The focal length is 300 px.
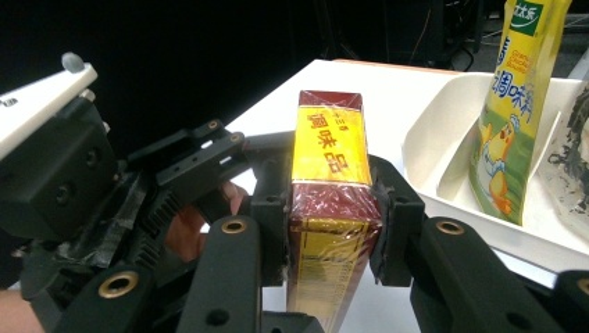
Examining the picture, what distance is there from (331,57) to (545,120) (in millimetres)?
1376

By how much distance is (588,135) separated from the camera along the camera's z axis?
236 mm

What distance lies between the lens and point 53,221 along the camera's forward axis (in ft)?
0.38

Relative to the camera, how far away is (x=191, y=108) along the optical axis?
1127 millimetres

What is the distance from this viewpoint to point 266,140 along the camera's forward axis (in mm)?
153

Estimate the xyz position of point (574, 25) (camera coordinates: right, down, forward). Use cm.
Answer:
(145.1, -73.1, 155.2)

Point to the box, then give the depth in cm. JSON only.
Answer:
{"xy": [331, 181], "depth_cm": 8.8}

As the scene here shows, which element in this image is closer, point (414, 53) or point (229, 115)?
point (229, 115)

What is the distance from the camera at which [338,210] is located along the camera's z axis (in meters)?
0.08

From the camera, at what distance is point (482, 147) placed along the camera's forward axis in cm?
25.8

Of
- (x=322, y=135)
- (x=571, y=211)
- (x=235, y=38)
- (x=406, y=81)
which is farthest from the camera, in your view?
(x=235, y=38)

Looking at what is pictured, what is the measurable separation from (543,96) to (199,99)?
1.11m

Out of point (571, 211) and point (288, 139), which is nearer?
point (288, 139)

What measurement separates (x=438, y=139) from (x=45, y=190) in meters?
0.32

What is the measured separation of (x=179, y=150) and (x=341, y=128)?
105 millimetres

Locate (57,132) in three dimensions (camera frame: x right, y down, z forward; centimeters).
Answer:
(-10.0, -1.5, 12.6)

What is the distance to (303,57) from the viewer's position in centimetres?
153.0

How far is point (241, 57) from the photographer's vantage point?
124.6 cm
